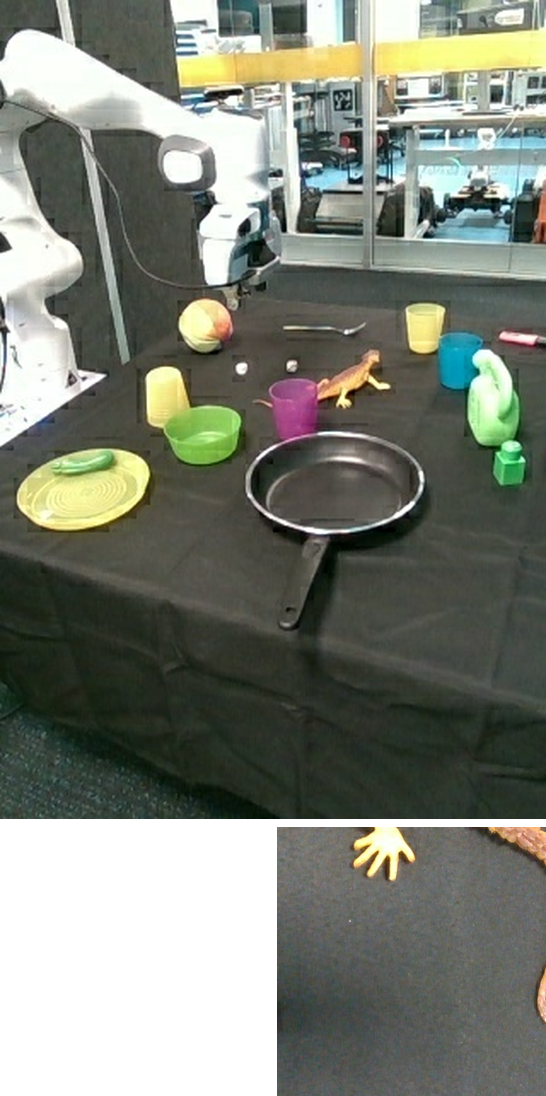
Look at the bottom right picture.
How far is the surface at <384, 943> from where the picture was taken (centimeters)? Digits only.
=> 23
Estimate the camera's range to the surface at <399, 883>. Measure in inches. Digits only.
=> 9
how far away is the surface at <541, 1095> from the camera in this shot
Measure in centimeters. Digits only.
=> 23
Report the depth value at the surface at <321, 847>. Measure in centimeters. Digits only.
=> 23
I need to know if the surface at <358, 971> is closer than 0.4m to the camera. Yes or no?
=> yes
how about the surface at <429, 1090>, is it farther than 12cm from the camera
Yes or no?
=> yes
